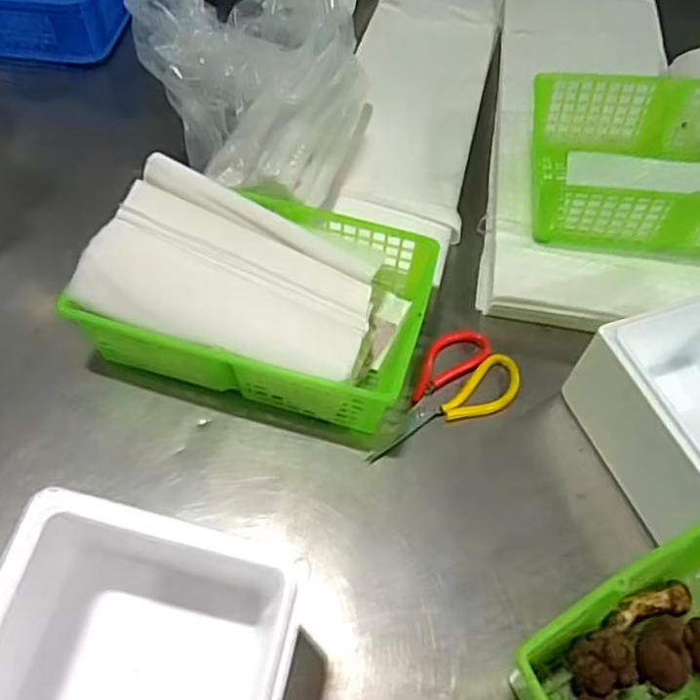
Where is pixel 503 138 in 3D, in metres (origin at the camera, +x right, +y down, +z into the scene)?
(0.212, -0.292, 0.894)

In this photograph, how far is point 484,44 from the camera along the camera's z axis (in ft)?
3.37

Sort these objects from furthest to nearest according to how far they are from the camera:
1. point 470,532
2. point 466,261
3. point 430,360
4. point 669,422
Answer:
point 466,261 > point 430,360 > point 470,532 > point 669,422

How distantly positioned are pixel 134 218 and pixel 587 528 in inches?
21.57

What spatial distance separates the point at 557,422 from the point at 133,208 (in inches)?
19.50

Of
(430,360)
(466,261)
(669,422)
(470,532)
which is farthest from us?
(466,261)

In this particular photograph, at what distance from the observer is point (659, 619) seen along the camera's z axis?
1.831ft

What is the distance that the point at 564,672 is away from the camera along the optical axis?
55.5 centimetres

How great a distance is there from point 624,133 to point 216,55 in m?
0.52

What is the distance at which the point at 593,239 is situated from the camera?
76.9 cm

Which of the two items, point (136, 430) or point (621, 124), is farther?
point (621, 124)

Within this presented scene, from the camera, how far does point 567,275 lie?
756 millimetres

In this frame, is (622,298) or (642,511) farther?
(622,298)

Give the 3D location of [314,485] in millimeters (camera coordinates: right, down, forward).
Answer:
(-35, 135, 645)

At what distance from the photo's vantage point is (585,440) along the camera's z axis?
68.1cm

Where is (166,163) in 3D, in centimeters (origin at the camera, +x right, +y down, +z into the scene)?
(-19.8, -20.2, 69.9)

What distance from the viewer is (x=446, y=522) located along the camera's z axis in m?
0.63

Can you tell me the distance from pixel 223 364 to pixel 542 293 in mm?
372

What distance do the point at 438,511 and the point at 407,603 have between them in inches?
3.73

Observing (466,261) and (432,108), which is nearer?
(466,261)

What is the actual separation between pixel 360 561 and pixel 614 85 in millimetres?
648

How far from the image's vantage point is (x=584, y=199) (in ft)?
2.37

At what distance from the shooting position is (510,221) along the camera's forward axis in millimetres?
813
